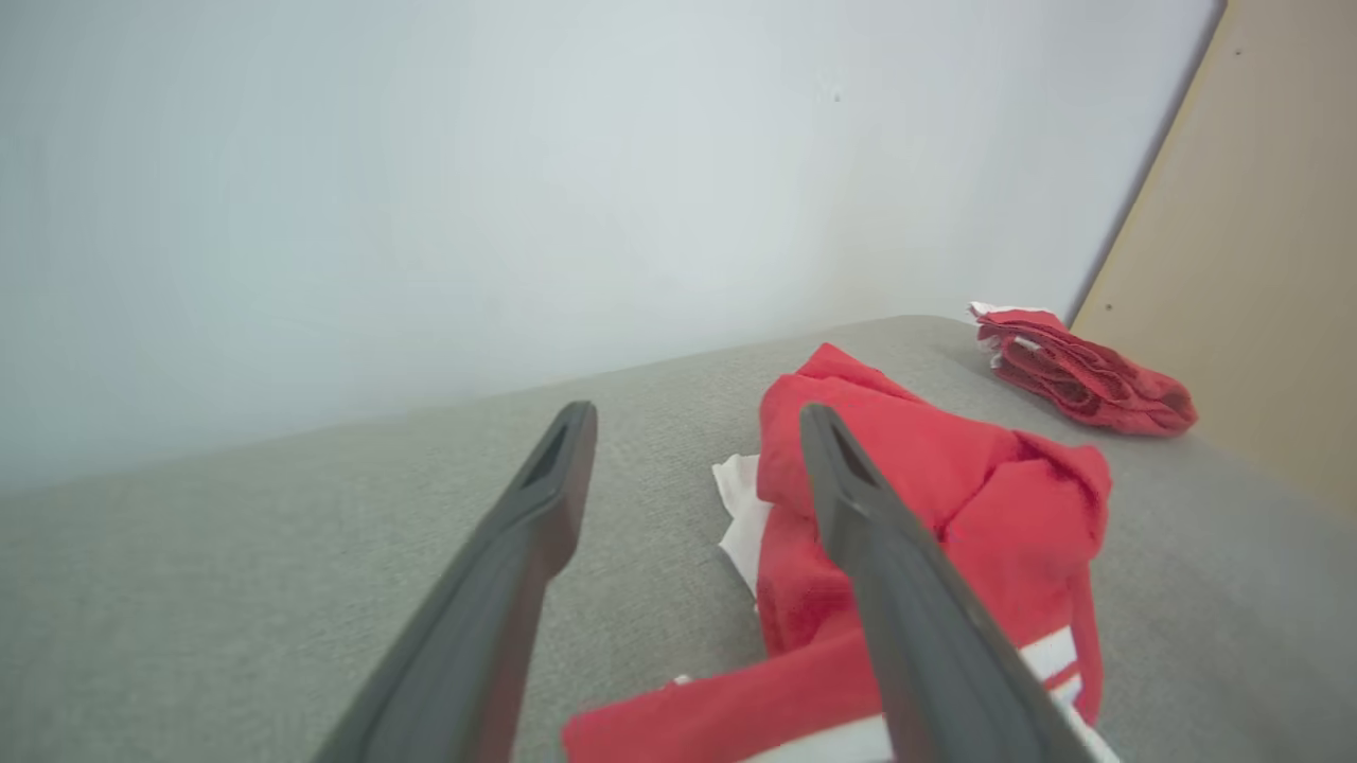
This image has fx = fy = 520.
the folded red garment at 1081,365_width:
56mm
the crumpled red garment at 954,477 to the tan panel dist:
1167mm
